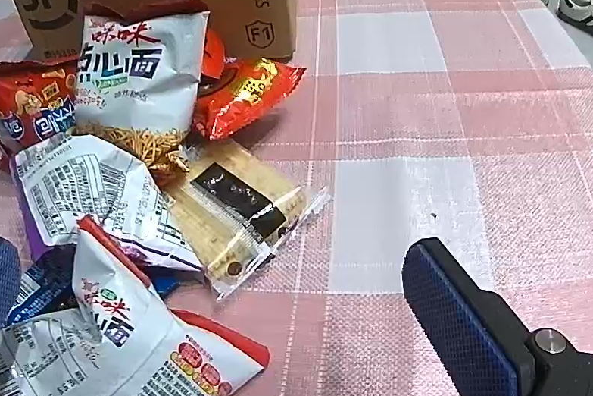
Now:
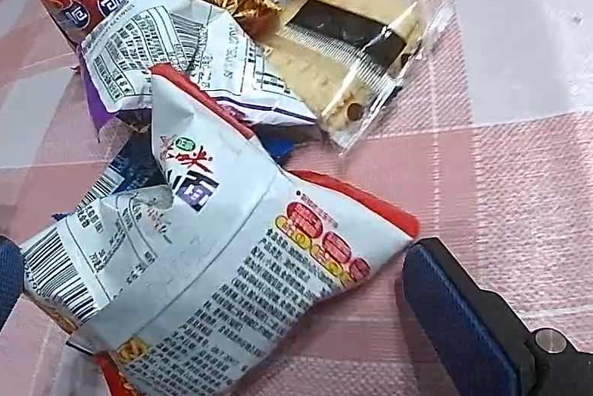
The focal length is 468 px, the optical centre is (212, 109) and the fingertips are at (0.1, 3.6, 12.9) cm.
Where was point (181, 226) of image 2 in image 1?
[107, 357]
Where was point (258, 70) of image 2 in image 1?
[162, 221]
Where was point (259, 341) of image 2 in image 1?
out of view
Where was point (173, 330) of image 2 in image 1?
out of view
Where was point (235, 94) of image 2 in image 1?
[141, 239]
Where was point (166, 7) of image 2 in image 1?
[97, 156]
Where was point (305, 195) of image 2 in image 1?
[191, 337]
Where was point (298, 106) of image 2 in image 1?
[189, 256]
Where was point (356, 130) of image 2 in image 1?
[233, 282]
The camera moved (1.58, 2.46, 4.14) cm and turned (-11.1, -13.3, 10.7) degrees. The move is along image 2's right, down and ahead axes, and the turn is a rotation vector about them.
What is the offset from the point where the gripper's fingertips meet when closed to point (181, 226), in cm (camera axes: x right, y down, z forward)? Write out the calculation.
Match in image 1: (107, 357)
Lens distortion: too large to triangulate
Depth by eye ≈ 11.1 cm
Right of the camera = (x − centre x) × depth / focal length = (181 − 212) × 11.1 / 468 = -0.7 cm
Down from the camera = (y − centre y) × depth / focal length = (226 − 109) × 11.1 / 468 = 2.8 cm
Offset = (right, down, depth) − fingertips = (-0.7, 2.8, 11.1) − (0.1, 3.6, 12.9) = (-0.8, -0.8, -1.8) cm
Between the fingers? maybe
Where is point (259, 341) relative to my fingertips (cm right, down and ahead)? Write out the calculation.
Match in image 1: out of view, so can't triangulate
Depth by eye ≈ 11.3 cm
Right of the camera ≈ 1.3 cm
Down from the camera ≈ 6.2 cm
Offset = (right, down, depth) − fingertips = (1.3, 6.2, 11.3) − (0.1, 3.6, 12.9) = (1.2, 2.6, -1.6) cm
Between the fingers? no
